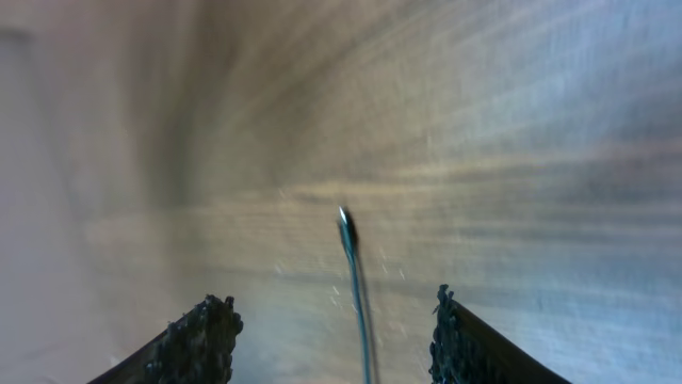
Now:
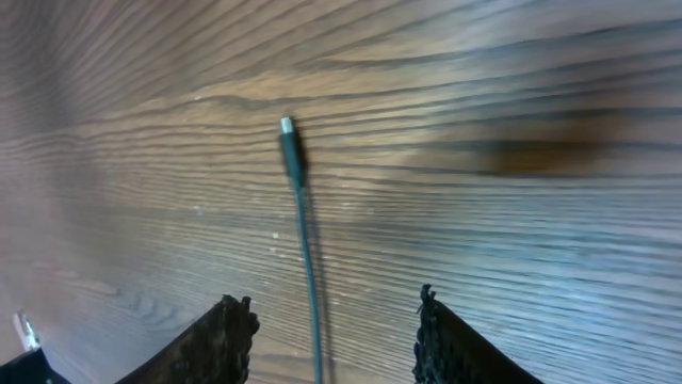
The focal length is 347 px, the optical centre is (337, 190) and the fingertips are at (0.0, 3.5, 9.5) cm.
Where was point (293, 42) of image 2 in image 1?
[346, 162]
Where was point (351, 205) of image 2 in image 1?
[388, 269]
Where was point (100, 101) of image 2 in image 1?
[212, 192]
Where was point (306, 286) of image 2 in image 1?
[358, 330]
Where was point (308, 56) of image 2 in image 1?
[356, 172]
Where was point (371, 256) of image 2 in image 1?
[405, 308]
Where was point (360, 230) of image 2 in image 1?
[396, 288]
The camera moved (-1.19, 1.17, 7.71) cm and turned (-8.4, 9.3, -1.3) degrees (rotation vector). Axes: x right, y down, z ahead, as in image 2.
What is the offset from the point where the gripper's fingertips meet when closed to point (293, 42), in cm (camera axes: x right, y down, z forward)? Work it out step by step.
Same point in image 1: (346, 162)
Lens distortion: small
With the camera's turn undone = (346, 162) rotated by (8.4, -9.3, 1.3) degrees = (290, 109)
Parallax in y = 109 - 42 = 67 px
Pixels from centre = 109 - 190 = -81 px
Depth = (focal length · move down - pixels from centre · move ahead) / parallax = (347 · 1.17 - (-81) · 7.71) / 67 = (405.99 - (-624.51)) / 67 = 1030.5 / 67 = 15.4 cm
Right of the camera = (x - centre x) · depth / focal length = (293 - 337) · 15.4 / 347 = -2.0 cm
Down from the camera = (y - centre y) · depth / focal length = (42 - 190) · 15.4 / 347 = -6.6 cm
From the fingertips = (right, down, depth) - fingertips = (-2.0, -6.6, 15.4) - (0.0, 3.5, 9.5) = (-2.0, -10.1, 5.9) cm
Is that point where the fingertips would close? no
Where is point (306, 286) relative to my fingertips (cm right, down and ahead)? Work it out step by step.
Same point in image 1: (358, 330)
Lens distortion: small
With the camera's turn undone = (358, 330) rotated by (8.4, -9.3, 1.3) degrees = (299, 274)
Parallax in y = 274 - 286 = -12 px
Pixels from centre = 274 - 190 = 84 px
Depth = (focal length · move down - pixels from centre · move ahead) / parallax = (347 · 1.17 - 84 · 7.71) / (-12) = (405.99 - 647.64) / (-12) = -241.65 / (-12) = 20.1 cm
Right of the camera = (x - centre x) · depth / focal length = (306 - 337) · 20.1 / 347 = -1.8 cm
Down from the camera = (y - centre y) · depth / focal length = (286 - 190) · 20.1 / 347 = 5.6 cm
From the fingertips = (right, down, depth) - fingertips = (-1.8, 5.6, 20.1) - (0.0, 3.5, 9.5) = (-1.8, 2.1, 10.6) cm
Is that point where the fingertips would close? no
